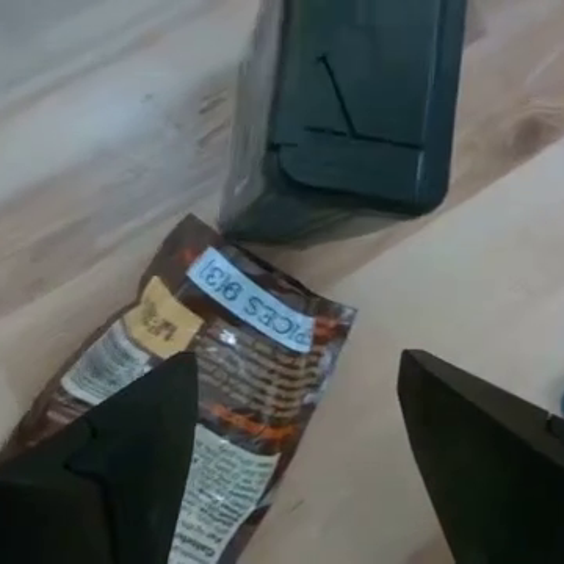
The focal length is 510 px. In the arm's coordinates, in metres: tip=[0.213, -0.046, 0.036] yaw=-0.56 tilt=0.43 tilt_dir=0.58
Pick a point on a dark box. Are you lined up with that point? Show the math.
Dark box: at (343, 102)
Going straight down, the gripper lands at: (286, 365)
Gap right in the picture ≈ -0.004 m
Gap up in the picture ≈ 0.045 m
Picture right, in the arm's axes = (cos(yaw), sin(yaw)) = (cos(-0.56), sin(-0.56)) = (0.847, -0.531)
Picture up, in the arm's axes = (-sin(yaw), cos(yaw)) = (0.531, 0.847)
Move = gap right × picture right + gap up × picture up = -0.004 × (0.847, -0.531) + 0.045 × (0.531, 0.847) = (0.021, 0.040) m
Target = tip + move = (0.213, -0.046) + (0.021, 0.040) = (0.234, -0.006) m
Distance to move = √(0.021² + 0.040²) = 0.045 m
Lined up (within 0.02 m)? 0.045 ≥ 0.02, so no
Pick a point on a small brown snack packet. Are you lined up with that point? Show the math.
Small brown snack packet: at (254, 364)
Going straight down, the gripper lands at: (286, 365)
Gap right in the picture ≈ -0.008 m
Gap up in the picture ≈ 0.001 m
Picture right, in the arm's axes = (cos(yaw), sin(yaw)) = (cos(-0.56), sin(-0.56)) = (0.847, -0.531)
Picture up, in the arm's axes = (-sin(yaw), cos(yaw)) = (0.531, 0.847)
Move = gap right × picture right + gap up × picture up = -0.008 × (0.847, -0.531) + 0.001 × (0.531, 0.847) = (-0.006, 0.005) m
Target = tip + move = (0.213, -0.046) + (-0.006, 0.005) = (0.207, -0.041) m
Distance to move = √((-0.006)² + 0.005²) = 0.008 m
Lined up (within 0.02 m)? 0.008 < 0.02, so yes
